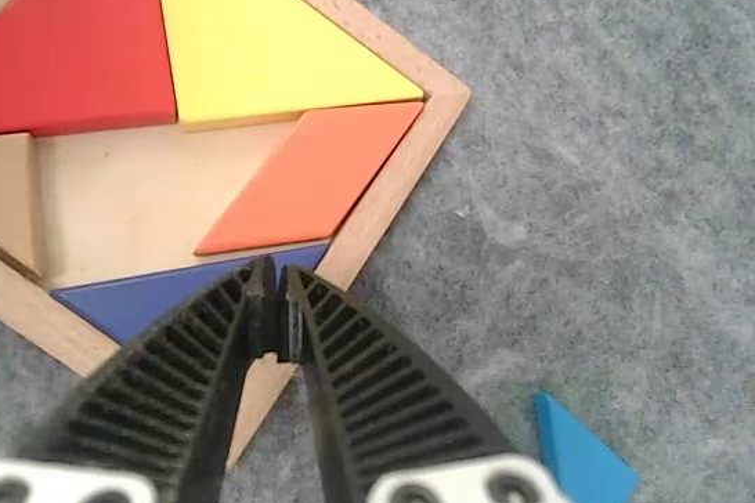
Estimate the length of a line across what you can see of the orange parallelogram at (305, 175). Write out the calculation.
Actual size ≈ 2.6 cm
Edges: (274, 150), (349, 210)
Size in pixels = √((349 - 274)² + (210 - 150)²) = 96 px
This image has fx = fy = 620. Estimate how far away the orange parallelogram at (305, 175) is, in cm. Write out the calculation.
Depth = focal length × actual size / size in pixels = 620 × 2.6 / 96 = 16.8 cm
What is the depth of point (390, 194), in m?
0.171
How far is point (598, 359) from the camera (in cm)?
18.4
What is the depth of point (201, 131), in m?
0.168
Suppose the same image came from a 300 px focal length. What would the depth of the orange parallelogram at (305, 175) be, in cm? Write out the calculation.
Depth = focal length × actual size / size in pixels = 300 × 2.6 / 96 = 8.1 cm
